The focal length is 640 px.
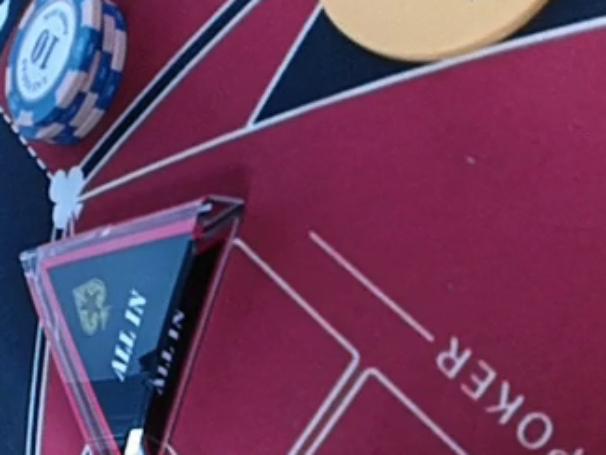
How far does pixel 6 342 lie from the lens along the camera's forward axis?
0.564ft

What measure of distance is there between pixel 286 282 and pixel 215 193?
25 millimetres

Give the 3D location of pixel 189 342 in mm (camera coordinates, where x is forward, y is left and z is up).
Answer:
(124, 23, -22)

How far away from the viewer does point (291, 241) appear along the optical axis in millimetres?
113

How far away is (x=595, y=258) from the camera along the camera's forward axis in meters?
0.082

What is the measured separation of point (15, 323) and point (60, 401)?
0.031 meters

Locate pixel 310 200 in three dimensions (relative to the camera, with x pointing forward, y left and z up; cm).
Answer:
(11.2, -0.1, 0.5)

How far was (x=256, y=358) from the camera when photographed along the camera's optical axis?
4.54 inches

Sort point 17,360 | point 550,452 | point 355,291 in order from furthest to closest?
point 17,360, point 355,291, point 550,452

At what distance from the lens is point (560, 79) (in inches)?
3.46

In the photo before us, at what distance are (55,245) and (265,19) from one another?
72mm

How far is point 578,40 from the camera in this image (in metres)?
0.087

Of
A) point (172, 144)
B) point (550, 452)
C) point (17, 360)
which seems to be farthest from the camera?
point (17, 360)

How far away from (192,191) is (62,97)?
4.2 centimetres

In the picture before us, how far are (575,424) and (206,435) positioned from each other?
7.1cm

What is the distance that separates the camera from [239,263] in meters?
0.120

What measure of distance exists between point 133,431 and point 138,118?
6.9cm

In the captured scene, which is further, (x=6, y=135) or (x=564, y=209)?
(x=6, y=135)

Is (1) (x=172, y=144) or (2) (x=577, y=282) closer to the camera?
(2) (x=577, y=282)

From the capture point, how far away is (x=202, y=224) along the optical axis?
0.117m

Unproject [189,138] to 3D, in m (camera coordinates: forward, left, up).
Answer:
(0.132, 0.024, 0.019)

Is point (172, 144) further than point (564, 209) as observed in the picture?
Yes

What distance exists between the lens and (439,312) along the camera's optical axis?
3.75 inches
